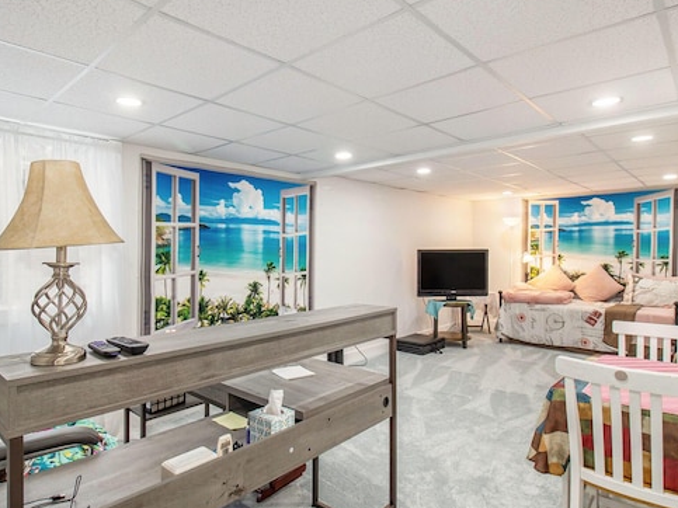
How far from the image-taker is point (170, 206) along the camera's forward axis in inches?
149

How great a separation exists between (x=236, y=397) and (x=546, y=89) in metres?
2.42

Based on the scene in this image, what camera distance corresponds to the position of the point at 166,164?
3.75m

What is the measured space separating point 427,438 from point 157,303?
101 inches

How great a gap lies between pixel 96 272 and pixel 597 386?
334cm

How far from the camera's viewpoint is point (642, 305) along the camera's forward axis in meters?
6.15

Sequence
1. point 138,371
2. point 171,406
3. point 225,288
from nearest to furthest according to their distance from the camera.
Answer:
1. point 138,371
2. point 171,406
3. point 225,288

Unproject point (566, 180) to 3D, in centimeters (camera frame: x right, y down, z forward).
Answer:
(290, -95, 575)

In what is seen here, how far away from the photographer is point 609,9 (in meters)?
1.72

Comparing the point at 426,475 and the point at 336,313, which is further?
the point at 426,475

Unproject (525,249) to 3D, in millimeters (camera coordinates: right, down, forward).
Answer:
(3215, -82, 7702)

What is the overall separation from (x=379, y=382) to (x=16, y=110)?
2825mm

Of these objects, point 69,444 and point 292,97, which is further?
point 292,97

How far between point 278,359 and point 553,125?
284 centimetres

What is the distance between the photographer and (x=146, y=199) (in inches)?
141

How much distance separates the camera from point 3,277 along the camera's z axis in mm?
2752

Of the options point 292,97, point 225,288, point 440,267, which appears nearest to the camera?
point 292,97

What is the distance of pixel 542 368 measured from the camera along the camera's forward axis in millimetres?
5413

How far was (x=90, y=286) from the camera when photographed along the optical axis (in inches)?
126

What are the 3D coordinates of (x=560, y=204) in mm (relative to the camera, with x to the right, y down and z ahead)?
(3648, -825, 7405)

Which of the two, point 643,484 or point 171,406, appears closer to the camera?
point 643,484

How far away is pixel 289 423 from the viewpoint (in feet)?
5.55

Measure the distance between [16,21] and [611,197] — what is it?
7653 millimetres
